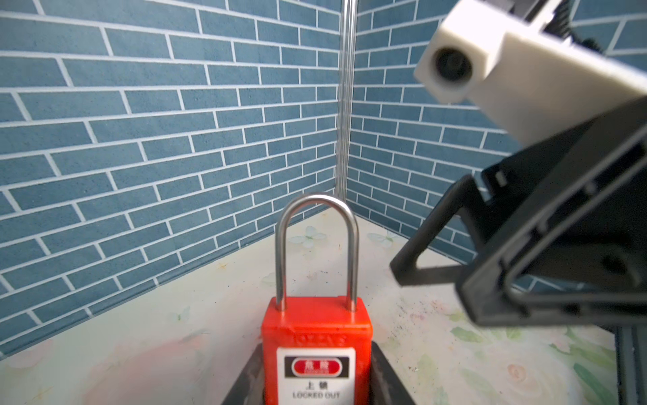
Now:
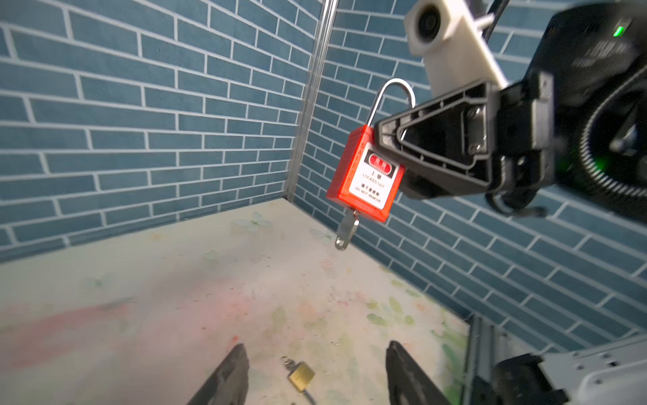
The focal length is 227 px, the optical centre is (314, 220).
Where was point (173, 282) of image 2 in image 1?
[239, 310]
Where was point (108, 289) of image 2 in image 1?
[186, 322]
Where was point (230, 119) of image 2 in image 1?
[269, 142]
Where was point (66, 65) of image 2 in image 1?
[131, 136]
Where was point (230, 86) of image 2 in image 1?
[264, 110]
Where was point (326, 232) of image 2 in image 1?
[387, 234]
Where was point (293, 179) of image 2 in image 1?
[342, 184]
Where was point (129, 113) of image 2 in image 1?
[183, 161]
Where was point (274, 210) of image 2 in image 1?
[327, 221]
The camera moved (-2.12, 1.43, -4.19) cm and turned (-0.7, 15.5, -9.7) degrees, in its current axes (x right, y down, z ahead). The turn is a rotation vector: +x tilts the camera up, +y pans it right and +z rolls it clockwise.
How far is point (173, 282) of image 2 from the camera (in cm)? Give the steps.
In image 1: (239, 310)
Lens distortion: small, but non-square pixels can throw off triangulation
Depth by eye: about 45.2 cm
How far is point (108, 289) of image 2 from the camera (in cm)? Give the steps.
In image 1: (186, 322)
Lens distortion: small, but non-square pixels can throw off triangulation
Depth by eye: about 40.4 cm
